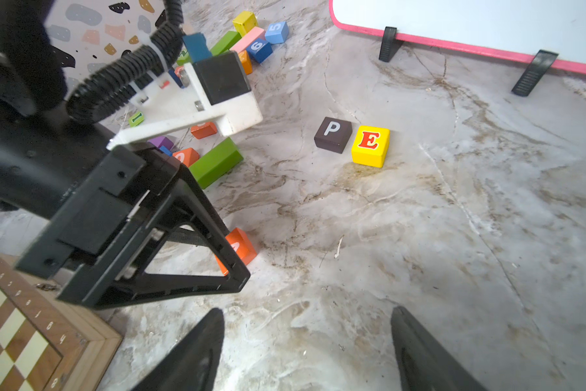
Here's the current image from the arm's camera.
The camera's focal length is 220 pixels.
The gripper must shift which way to line up with the block at <333, 135>, left or right? Answer: right
Is the blue cube at <276, 33> on the gripper's right or left side? Answer: left
how much do we translate the arm in the plane normal to the approach direction to target the yellow cube at <369, 147>
(in meters) Answer: 0.054 right, then 0.035 up
How far does the yellow cube at <369, 147> lie from the point of view of this shot? (in meters) Just the number. Answer: 0.198
